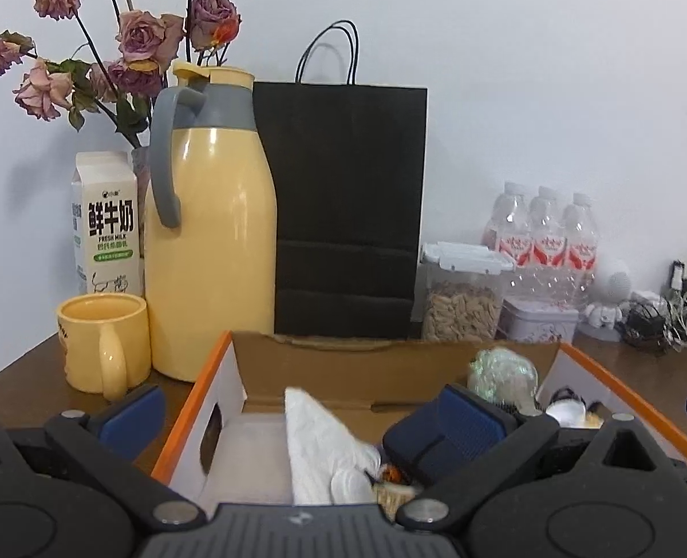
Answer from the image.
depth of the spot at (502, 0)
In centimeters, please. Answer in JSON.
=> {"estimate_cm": 54.8}
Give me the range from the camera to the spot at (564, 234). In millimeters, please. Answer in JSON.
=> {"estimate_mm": 604}
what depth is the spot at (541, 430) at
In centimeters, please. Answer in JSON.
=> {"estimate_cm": 8.6}
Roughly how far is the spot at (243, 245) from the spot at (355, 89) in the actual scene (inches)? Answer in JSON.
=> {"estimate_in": 9.6}
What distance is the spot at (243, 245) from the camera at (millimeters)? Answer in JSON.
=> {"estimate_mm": 394}
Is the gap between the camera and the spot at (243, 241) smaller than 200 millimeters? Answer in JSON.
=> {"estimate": false}
